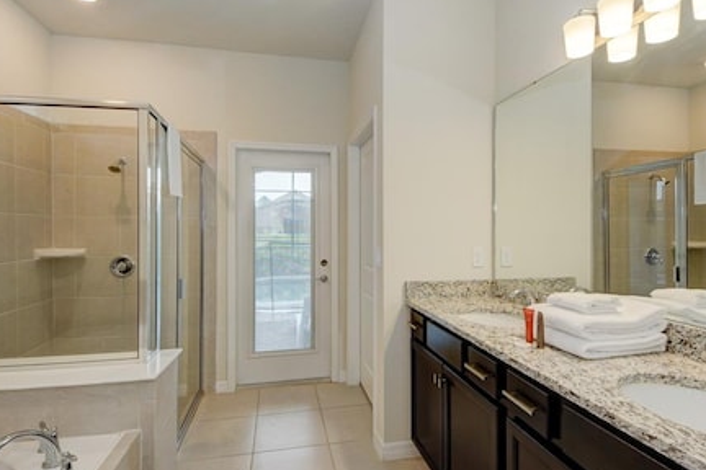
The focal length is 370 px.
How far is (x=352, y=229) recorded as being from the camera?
3.05 meters

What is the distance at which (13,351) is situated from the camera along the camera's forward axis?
2.02 metres

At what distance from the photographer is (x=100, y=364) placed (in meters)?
1.65

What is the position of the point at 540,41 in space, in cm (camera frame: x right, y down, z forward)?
(97, -101, 194)

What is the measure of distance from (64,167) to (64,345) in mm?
1213

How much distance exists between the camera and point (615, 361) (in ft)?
3.99

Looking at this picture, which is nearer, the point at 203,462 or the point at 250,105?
the point at 203,462

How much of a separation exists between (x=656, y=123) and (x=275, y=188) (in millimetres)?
2469

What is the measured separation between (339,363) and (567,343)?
86.0 inches

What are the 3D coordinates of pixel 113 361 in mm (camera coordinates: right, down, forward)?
(-1105, 580, 1689)

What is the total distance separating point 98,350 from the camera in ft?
6.22

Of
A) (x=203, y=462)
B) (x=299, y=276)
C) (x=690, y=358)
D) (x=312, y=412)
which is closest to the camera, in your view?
(x=690, y=358)

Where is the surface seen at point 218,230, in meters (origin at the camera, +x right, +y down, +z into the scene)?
(-1.10, -0.04, 2.97)

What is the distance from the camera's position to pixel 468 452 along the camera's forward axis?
1.58m

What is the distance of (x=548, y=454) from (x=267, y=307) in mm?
2390

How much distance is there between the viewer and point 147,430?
1.56 meters

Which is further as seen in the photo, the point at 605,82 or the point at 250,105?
the point at 250,105

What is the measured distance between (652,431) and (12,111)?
3090 millimetres

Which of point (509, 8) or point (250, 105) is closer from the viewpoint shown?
point (509, 8)

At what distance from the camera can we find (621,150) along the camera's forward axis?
155 cm

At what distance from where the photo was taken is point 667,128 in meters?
1.36

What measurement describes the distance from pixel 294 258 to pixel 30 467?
206cm

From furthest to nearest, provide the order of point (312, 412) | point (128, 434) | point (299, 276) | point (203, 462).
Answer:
point (299, 276), point (312, 412), point (203, 462), point (128, 434)
